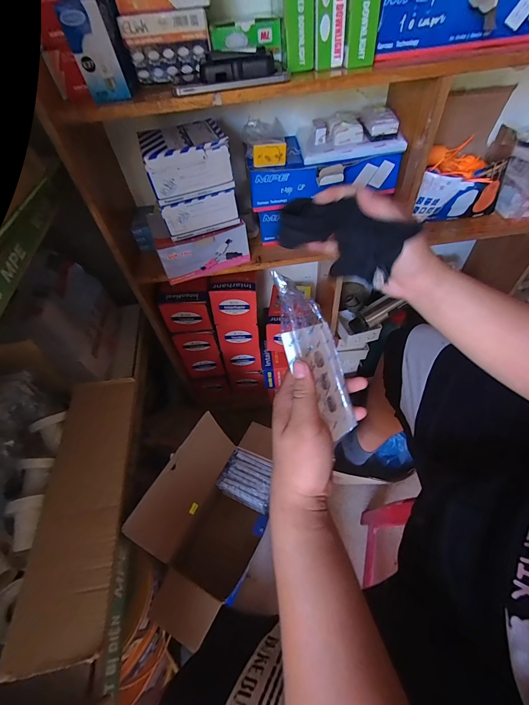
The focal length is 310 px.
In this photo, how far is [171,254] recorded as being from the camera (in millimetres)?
588

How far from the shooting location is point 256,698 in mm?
257

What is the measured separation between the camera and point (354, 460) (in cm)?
91.0

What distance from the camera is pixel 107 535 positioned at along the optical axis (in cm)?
35.7

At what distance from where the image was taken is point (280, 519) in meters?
0.262

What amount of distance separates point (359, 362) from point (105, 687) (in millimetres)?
950

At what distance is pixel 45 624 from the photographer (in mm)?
314

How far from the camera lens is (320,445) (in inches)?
10.18

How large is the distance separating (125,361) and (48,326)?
0.244 m

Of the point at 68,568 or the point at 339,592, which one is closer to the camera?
the point at 339,592

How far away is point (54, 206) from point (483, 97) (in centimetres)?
89.3

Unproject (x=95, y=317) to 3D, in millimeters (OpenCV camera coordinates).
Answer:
(-415, -87, 752)

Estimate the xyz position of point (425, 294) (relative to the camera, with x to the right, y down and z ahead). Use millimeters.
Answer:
(180, -65, 337)

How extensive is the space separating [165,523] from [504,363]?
665mm

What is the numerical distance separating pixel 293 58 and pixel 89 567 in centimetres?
73.3

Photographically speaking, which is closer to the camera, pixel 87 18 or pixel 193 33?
pixel 87 18

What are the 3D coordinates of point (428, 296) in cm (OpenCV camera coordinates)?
(18.2, -6.2, 33.8)

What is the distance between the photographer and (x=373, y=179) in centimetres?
59.9

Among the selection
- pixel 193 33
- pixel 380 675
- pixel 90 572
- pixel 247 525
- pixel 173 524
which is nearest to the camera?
pixel 380 675

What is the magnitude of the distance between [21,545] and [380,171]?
2.637ft

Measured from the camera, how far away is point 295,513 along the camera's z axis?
10.27 inches

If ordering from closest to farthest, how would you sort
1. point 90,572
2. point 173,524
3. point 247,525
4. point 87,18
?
point 90,572 → point 87,18 → point 173,524 → point 247,525

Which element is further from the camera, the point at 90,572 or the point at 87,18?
the point at 87,18
